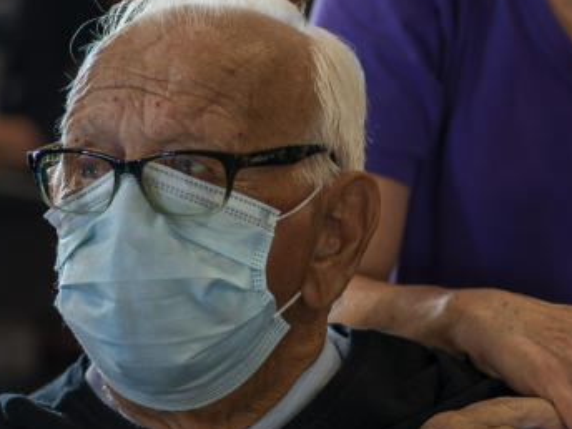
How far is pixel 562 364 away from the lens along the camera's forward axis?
1.41 metres

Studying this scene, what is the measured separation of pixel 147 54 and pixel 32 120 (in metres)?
2.16

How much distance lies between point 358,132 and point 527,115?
0.75ft

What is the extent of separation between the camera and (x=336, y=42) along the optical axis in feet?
4.81

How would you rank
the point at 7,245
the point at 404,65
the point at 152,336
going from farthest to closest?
the point at 7,245
the point at 404,65
the point at 152,336

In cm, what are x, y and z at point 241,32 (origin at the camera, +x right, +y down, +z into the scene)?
(-4, -15, 140)

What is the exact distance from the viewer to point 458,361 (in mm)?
1511

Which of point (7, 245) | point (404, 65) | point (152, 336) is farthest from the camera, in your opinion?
point (7, 245)

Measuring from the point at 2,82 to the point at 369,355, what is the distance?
2.21 m

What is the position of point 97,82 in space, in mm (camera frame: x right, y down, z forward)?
(-152, -107, 1391)

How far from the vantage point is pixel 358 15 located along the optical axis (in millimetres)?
1638

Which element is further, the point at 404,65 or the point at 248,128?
the point at 404,65

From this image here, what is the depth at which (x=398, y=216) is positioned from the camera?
1.63 meters

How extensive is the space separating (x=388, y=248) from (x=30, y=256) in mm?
1819

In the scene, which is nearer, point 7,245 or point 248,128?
point 248,128

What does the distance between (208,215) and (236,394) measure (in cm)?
17

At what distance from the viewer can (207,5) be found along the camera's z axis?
4.66 feet

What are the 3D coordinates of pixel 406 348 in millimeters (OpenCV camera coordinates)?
(108, 120, 1506)

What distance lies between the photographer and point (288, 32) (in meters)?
1.42

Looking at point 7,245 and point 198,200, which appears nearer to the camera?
point 198,200

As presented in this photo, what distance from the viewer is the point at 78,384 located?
145cm

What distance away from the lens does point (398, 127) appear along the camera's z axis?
1.61 metres

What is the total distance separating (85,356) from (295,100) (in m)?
0.31
